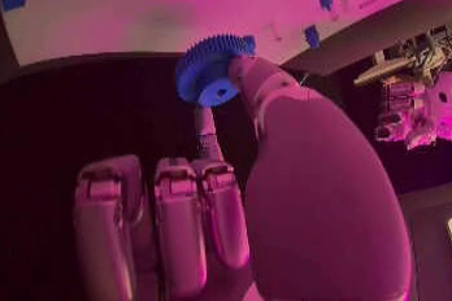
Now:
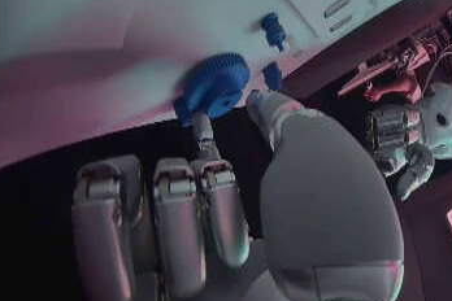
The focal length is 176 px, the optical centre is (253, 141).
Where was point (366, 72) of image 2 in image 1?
[384, 64]
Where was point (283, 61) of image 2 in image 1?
[321, 26]
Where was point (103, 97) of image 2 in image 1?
[208, 11]
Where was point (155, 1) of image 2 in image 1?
out of view
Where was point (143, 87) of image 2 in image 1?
[234, 14]
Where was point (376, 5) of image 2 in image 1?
out of view
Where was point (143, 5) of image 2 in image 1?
out of view
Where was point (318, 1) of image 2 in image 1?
out of view
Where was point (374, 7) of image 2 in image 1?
out of view
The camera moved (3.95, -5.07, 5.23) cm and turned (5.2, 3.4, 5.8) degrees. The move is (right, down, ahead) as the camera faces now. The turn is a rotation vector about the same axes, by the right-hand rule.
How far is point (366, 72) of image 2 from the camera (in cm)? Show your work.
Same point in image 1: (384, 64)
Lens distortion: too large to triangulate
Depth ≈ 130.4 cm
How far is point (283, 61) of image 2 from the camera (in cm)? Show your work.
Same point in image 1: (321, 26)
Lens distortion: too large to triangulate
Depth ≈ 20.4 cm
